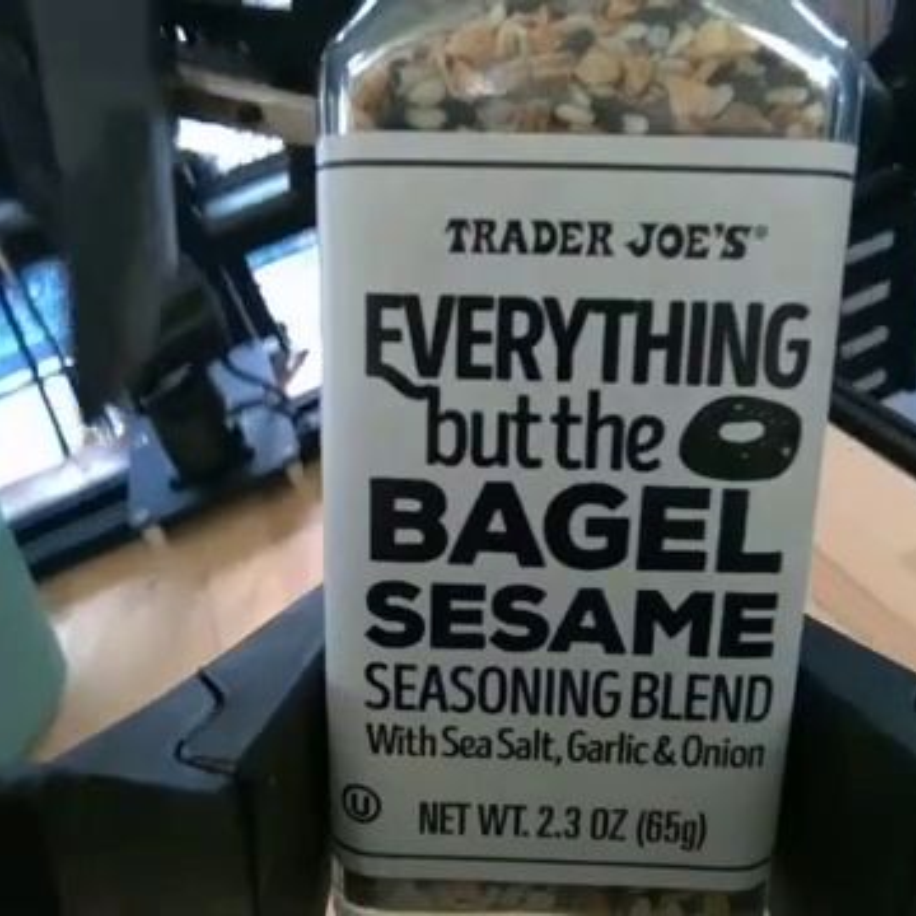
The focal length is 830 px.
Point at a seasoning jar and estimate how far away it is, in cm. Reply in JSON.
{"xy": [589, 151], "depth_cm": 6.5}
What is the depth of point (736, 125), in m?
0.064
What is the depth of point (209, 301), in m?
0.538
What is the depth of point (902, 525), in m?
0.406
